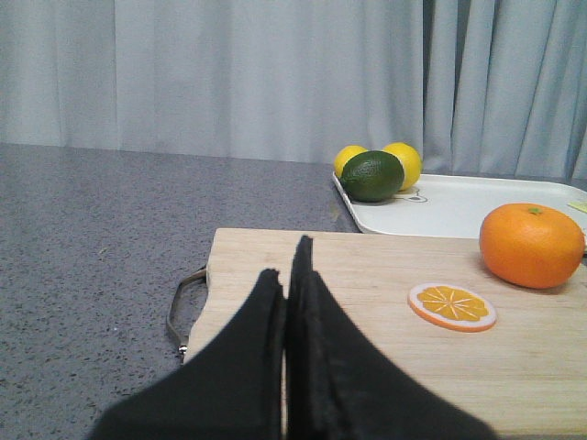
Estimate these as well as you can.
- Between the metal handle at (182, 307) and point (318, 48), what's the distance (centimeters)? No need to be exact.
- 53cm
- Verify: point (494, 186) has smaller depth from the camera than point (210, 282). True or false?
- false
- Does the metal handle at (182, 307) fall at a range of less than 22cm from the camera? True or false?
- false
